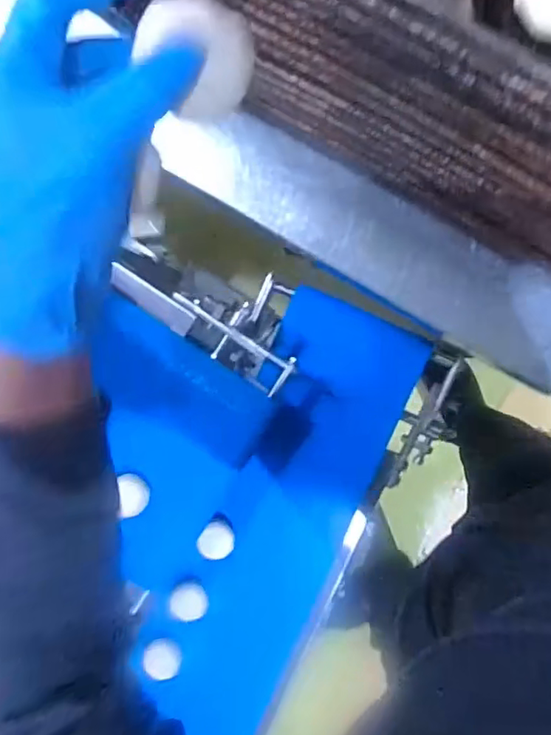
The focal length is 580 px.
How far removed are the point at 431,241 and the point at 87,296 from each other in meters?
0.439

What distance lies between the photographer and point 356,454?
79.2cm

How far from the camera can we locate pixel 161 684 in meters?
0.800

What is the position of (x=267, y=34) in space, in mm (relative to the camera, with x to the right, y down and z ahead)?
(-6, -267, 456)

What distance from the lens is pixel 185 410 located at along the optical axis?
2.491 ft

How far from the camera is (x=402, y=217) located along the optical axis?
23.93 inches

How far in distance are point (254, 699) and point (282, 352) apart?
18.84 inches

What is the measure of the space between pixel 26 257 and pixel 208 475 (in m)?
0.583

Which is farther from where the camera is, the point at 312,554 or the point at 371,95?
the point at 312,554

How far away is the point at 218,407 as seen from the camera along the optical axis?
772 millimetres

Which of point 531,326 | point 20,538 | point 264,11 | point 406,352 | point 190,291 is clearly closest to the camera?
point 20,538

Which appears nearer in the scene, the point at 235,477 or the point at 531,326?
the point at 531,326

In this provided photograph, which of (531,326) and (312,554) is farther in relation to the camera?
(312,554)

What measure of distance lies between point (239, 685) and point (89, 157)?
77.6 centimetres

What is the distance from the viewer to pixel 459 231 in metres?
0.584

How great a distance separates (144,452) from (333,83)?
0.494 meters

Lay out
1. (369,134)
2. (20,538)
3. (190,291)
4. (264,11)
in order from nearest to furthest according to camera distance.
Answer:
(20,538), (264,11), (369,134), (190,291)

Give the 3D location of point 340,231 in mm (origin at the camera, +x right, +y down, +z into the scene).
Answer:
(72, -150, 633)

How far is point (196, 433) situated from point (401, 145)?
449mm

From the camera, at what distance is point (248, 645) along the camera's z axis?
0.818 metres

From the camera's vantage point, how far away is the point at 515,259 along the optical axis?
56.0 centimetres

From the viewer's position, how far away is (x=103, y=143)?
0.248 metres

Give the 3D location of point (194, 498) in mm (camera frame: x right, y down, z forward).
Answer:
(-110, 177, 790)
